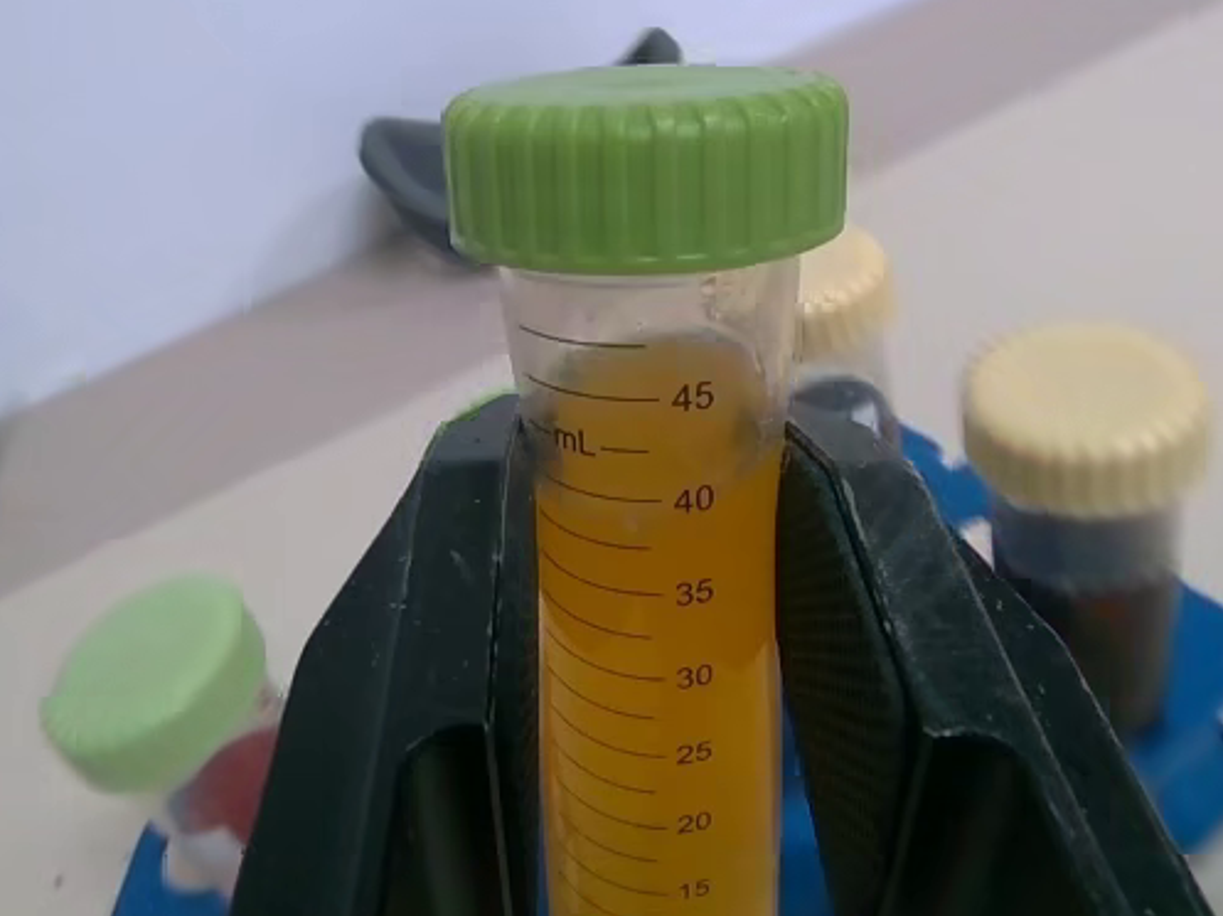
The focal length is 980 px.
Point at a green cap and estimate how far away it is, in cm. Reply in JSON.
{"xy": [670, 168], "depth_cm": 6.8}
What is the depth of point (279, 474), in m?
0.418
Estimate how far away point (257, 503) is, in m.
0.404
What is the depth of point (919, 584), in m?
0.065
